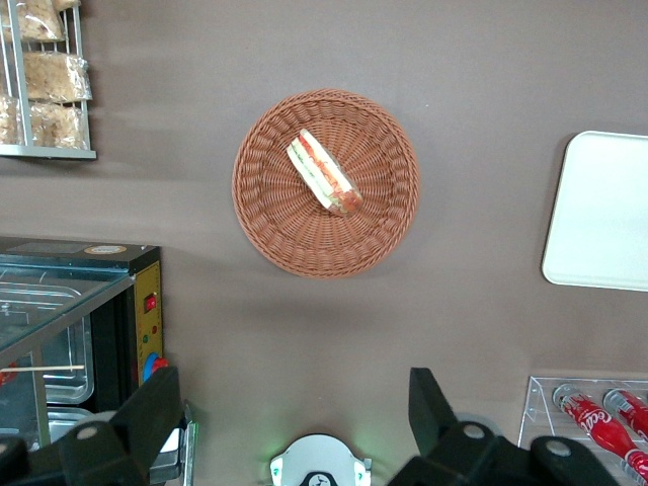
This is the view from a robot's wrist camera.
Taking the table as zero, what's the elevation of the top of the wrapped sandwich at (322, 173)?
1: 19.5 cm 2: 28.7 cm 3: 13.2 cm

3: 13.2 cm

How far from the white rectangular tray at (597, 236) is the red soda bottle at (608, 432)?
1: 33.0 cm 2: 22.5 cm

1: 33.0 cm

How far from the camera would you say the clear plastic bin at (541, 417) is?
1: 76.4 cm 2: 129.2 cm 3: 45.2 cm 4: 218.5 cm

1: 76.4 cm

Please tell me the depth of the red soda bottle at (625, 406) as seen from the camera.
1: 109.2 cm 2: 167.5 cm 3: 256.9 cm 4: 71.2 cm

4: 71.2 cm

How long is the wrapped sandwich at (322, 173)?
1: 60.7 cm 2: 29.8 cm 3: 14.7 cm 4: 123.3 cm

3: 14.7 cm

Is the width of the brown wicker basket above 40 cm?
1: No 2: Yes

1: No

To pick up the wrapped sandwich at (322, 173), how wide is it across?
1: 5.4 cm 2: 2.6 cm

1: 5.4 cm

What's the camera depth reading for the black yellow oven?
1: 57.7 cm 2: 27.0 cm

1: 57.7 cm

